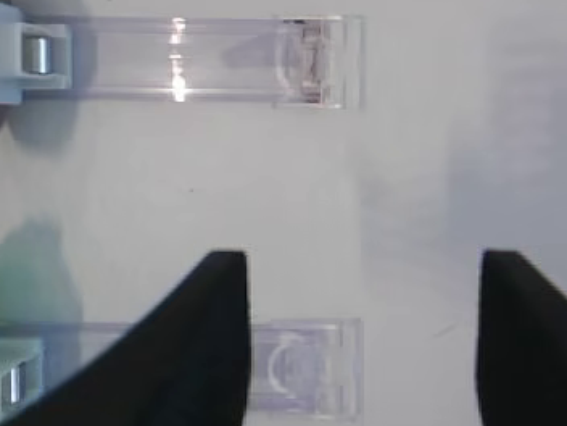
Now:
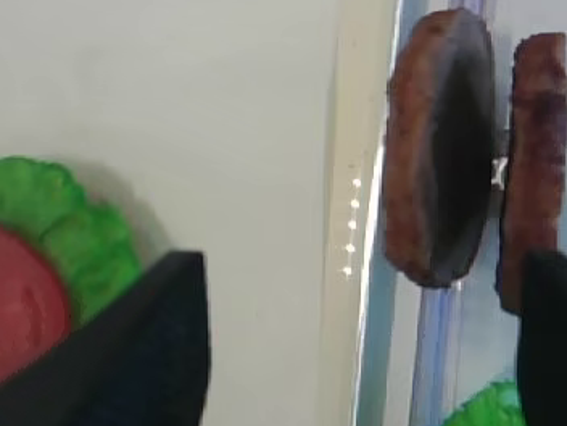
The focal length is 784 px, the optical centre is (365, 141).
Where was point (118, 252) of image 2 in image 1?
out of view
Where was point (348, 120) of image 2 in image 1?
out of view
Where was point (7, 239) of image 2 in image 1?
out of view
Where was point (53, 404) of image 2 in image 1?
on the gripper
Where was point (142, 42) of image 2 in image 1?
out of view
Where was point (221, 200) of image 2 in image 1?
out of view
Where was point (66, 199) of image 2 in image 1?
out of view
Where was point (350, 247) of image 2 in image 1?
out of view
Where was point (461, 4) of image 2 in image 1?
out of view
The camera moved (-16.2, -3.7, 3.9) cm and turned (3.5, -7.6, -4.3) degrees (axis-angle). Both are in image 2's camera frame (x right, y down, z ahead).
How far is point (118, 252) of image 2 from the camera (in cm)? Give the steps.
Same point in image 1: out of view, so can't triangulate
Depth by eye ≈ 30.4 cm
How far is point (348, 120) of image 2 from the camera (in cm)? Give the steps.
Same point in image 1: out of view, so can't triangulate
Depth by eye ≈ 31.6 cm
